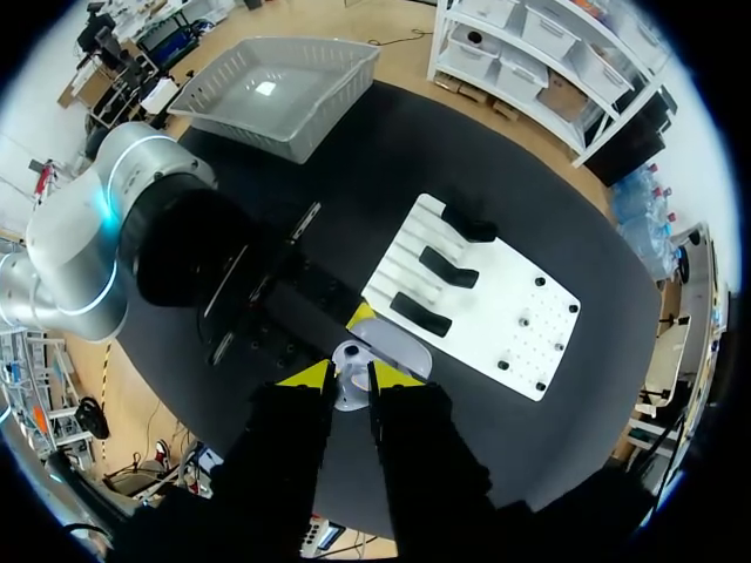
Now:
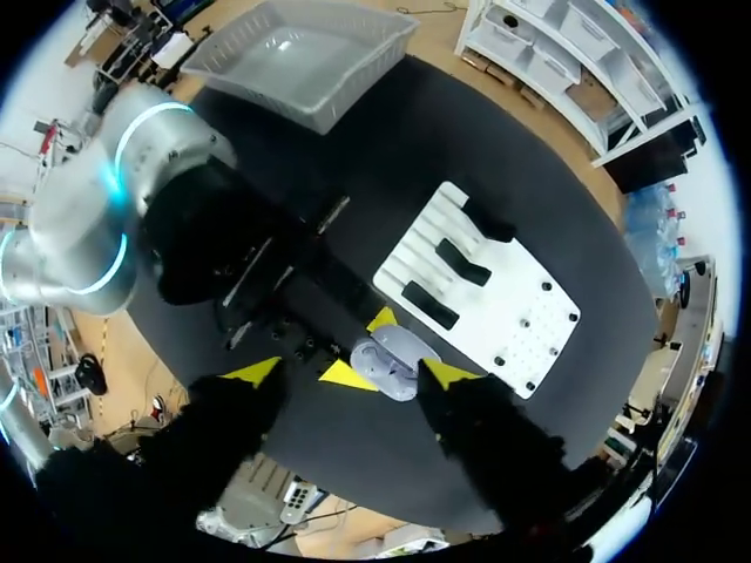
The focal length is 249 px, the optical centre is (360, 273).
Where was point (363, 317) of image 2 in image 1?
[341, 316]
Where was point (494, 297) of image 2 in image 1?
[487, 299]
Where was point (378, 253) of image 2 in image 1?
[364, 272]
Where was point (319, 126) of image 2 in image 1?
[297, 155]
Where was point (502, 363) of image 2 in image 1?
[507, 366]
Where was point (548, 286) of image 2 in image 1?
[541, 281]
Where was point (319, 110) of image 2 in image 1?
[295, 138]
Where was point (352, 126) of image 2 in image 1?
[329, 152]
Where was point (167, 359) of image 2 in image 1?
[164, 394]
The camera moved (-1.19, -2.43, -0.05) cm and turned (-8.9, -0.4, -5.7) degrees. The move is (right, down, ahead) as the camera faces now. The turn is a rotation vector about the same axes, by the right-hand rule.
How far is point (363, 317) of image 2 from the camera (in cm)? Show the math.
In image 1: (341, 316)
Lens distortion: small
Without the rotation = (341, 316) rotated by (8.9, 0.4, 5.7) degrees = (341, 275)
Shift in y = 275 - 317 = -42 px
Pixels from centre = 275 - 273 = 2 px
Depth = (focal length × move down - pixels from centre × move ahead) / shift = (249 × (-2.43) - 2 × (-0.05)) / (-42) = (-605.07 - (-0.1)) / (-42) = -604.97 / (-42) = 14.4 cm
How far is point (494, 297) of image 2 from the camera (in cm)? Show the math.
In image 1: (487, 299)
Lens distortion: too large to triangulate
Depth by eye ≈ 27.7 cm
